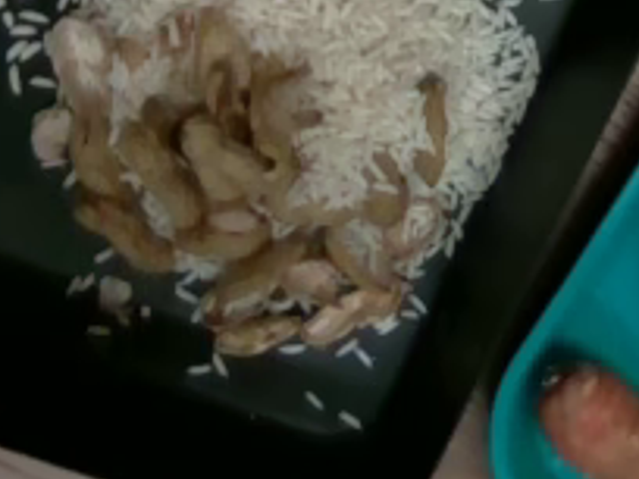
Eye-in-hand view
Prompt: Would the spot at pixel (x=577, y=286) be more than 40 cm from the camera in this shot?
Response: no

